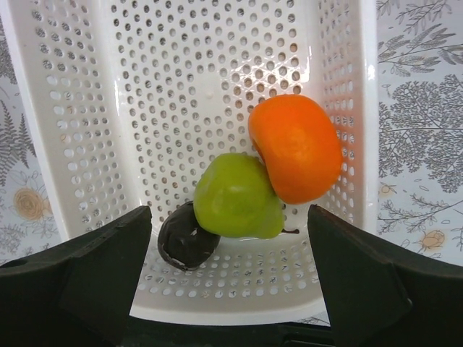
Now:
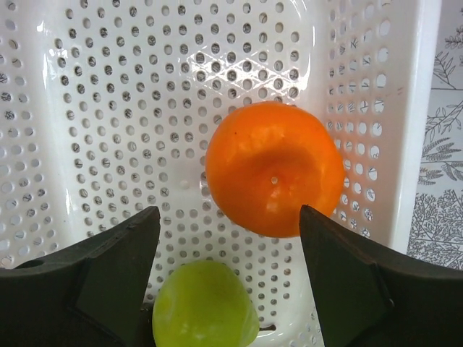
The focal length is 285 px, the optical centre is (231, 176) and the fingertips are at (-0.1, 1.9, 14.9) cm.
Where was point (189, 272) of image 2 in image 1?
[224, 156]
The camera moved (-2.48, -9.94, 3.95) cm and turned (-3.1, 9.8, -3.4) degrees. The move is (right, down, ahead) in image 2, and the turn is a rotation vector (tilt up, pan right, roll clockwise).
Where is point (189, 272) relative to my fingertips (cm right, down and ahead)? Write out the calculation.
Match in image 1: (224, 156)
Lens distortion: small
With the camera's turn undone = (224, 156) rotated by (3.1, -9.8, 3.4) degrees = (176, 138)
Parallax in y = 138 - 272 = -134 px
Pixels from centre = 138 - 176 = -38 px
Depth = (focal length * move down - pixels from centre * move ahead) / parallax = (285 * (-9.94) - (-38) * 3.95) / (-134) = (-2832.9 - (-150.1)) / (-134) = -2682.8 / (-134) = 20.0 cm
Right of the camera = (x - centre x) * depth / focal length = (189 - 231) * 20.0 / 285 = -2.9 cm
Down from the camera = (y - centre y) * depth / focal length = (272 - 176) * 20.0 / 285 = 6.7 cm
From the fingertips = (right, down, depth) - fingertips = (-2.9, 6.7, 20.0) - (-0.1, 1.9, 14.9) = (-2.8, 4.8, 5.1) cm
Between the fingers? no
